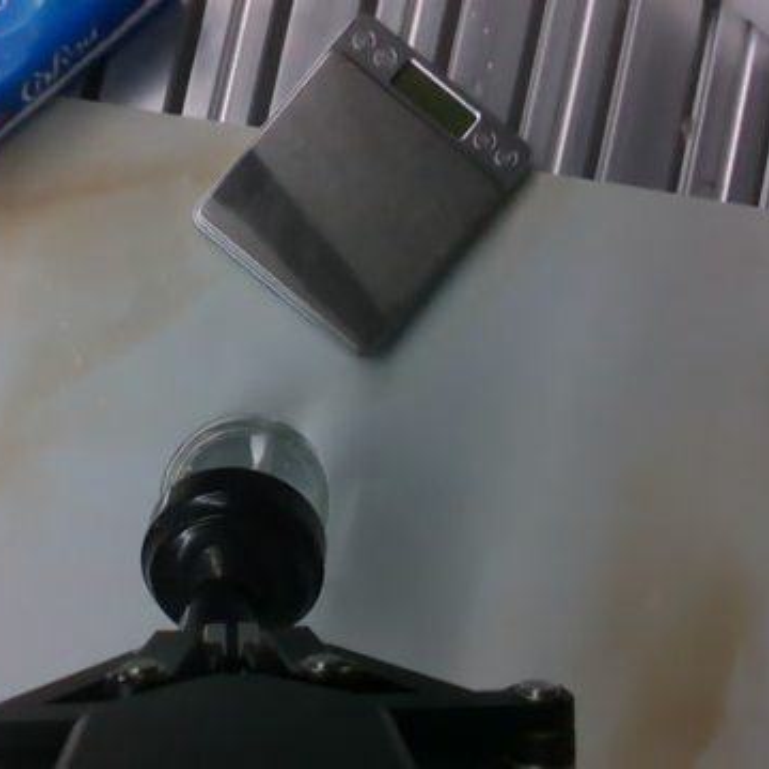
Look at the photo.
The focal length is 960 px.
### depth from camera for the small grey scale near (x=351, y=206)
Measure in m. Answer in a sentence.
The z-distance from the camera to the small grey scale near (x=351, y=206) is 0.436 m.

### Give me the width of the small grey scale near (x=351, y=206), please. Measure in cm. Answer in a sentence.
The small grey scale near (x=351, y=206) is approximately 10.5 cm in width.

